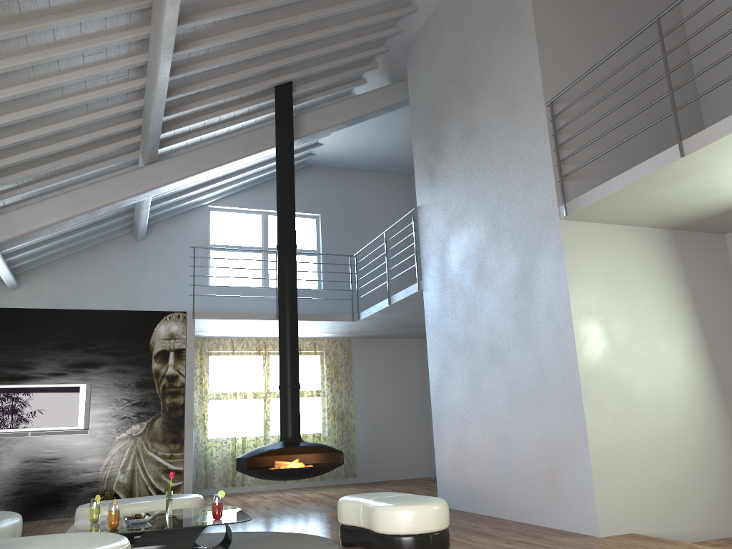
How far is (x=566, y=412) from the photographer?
514 cm

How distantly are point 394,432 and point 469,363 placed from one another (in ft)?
16.8

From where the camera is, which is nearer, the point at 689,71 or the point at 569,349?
the point at 569,349

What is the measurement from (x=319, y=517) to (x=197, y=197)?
594 cm

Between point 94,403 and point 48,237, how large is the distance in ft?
8.46

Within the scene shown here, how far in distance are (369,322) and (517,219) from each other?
4.37 meters

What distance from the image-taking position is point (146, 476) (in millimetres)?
8201

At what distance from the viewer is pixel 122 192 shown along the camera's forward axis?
737 cm

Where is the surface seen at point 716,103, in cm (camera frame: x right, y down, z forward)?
(341, -166, 616)

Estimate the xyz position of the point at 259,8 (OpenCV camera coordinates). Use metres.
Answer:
(-1.00, -2.48, 5.92)

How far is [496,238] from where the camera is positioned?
6215mm

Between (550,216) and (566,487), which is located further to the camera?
(550,216)

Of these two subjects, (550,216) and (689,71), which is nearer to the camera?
(550,216)

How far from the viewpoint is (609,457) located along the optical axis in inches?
194

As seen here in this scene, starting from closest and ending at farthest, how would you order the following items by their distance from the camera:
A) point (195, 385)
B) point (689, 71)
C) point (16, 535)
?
1. point (16, 535)
2. point (689, 71)
3. point (195, 385)

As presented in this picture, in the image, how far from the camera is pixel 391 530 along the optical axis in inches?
170

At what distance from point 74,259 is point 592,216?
811 cm

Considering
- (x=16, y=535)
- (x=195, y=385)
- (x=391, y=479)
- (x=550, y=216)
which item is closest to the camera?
(x=16, y=535)

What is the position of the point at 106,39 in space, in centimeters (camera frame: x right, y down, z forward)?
(-216, -195, 527)

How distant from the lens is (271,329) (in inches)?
398

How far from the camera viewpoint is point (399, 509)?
4.34 m

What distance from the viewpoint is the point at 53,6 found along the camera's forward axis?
4.65 metres

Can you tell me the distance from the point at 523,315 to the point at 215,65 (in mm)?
3987
